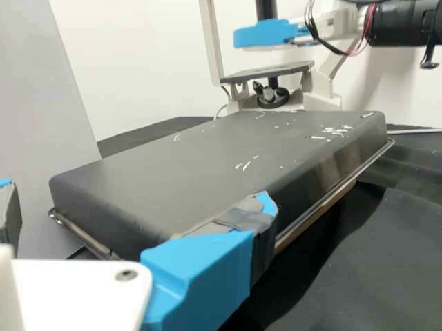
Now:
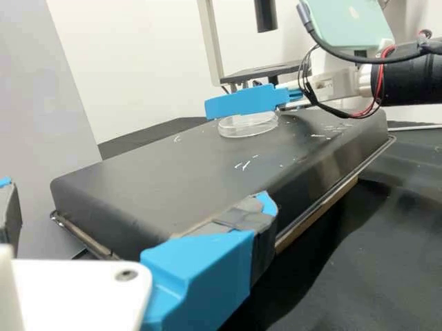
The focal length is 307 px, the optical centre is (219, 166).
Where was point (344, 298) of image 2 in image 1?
[342, 299]
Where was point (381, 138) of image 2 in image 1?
[380, 140]
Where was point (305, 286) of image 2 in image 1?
[303, 287]
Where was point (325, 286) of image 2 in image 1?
[323, 287]
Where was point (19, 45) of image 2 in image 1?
[20, 42]
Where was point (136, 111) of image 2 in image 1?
[135, 109]
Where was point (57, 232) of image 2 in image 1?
[56, 231]
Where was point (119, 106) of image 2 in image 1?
[118, 104]
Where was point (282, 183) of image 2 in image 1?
[283, 184]
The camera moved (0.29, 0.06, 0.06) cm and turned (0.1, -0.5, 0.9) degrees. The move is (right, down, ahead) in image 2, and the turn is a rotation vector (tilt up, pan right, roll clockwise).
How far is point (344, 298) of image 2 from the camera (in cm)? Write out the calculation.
Same point in image 1: (342, 299)
Lens distortion: small
With the camera's turn undone = (342, 299) rotated by (-0.1, 0.5, -0.9) degrees = (347, 298)
Shift in x = 347 - 344 = 3 px, too small to triangulate
Estimated depth ≈ 23.5 cm
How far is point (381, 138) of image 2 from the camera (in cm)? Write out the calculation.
Same point in image 1: (380, 140)
Lens distortion: small
With the camera's turn undone = (380, 140) rotated by (-0.1, 0.5, -0.9) degrees = (383, 138)
Shift in x = 383 - 381 = 2 px, too small to triangulate
Estimated depth ≈ 37.1 cm
